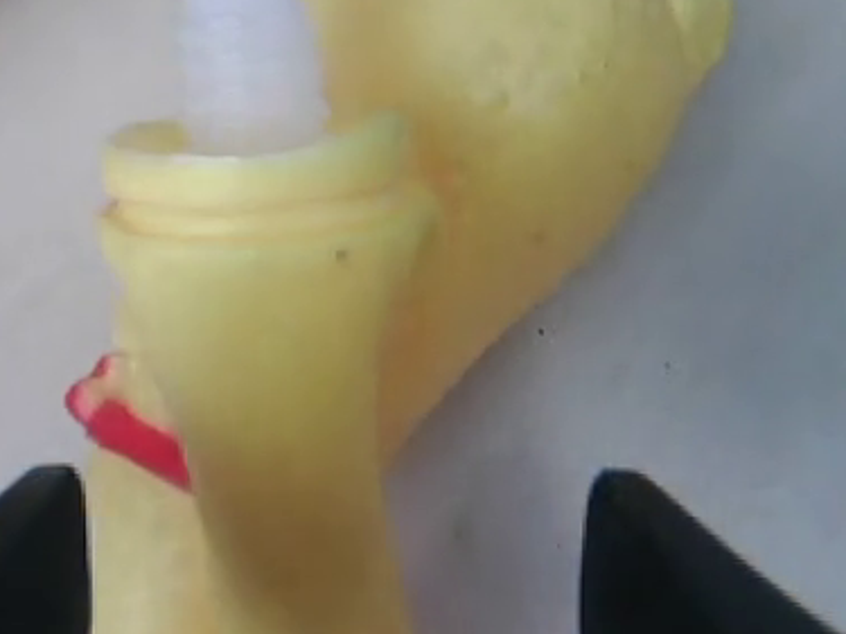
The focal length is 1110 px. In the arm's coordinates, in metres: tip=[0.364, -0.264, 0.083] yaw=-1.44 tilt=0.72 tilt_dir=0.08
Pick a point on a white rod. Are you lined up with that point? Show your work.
White rod: pixel (233, 75)
Going straight down, the gripper lands at: (335, 565)
Offset right in the image ≈ -0.013 m
Offset up in the image ≈ 0.052 m
Image right, in the arm's axes = (cos(yaw), sin(yaw)) = (cos(-1.44), sin(-1.44)) = (0.130, -0.991)
Image up, in the arm's axes = (-sin(yaw), cos(yaw)) = (0.991, 0.130)
Move = offset right * image right + offset up * image up = -0.013 * (0.130, -0.991) + 0.052 * (0.991, 0.130) = (0.050, 0.020) m
Goal = tip + move = (0.364, -0.264) + (0.050, 0.020) = (0.414, -0.244) m
Distance to move = sqrt(0.050^2 + 0.020^2) = 0.054 m
Lined up (within 0.02 m)? 0.054 >= 0.02, so no
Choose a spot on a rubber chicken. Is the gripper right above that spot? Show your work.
Rubber chicken: pixel (490, 12)
Going straight down, the gripper lands at: (335, 565)
Offset right in the image ≈ 0.024 m
Offset up in the image ≈ 0.080 m
Image right, in the arm's axes = (cos(yaw), sin(yaw)) = (cos(-1.44), sin(-1.44)) = (0.130, -0.991)
Image up, in the arm's axes = (-sin(yaw), cos(yaw)) = (0.991, 0.130)
Move = offset right * image right + offset up * image up = 0.024 * (0.130, -0.991) + 0.080 * (0.991, 0.130) = (0.082, -0.013) m
Goal = tip + move = (0.364, -0.264) + (0.082, -0.013) = (0.446, -0.277) m
Distance to move = sqrt(0.082^2 + (-0.013)^2) = 0.083 m
Lined up (within 0.02 m)? 0.083 >= 0.02, so no
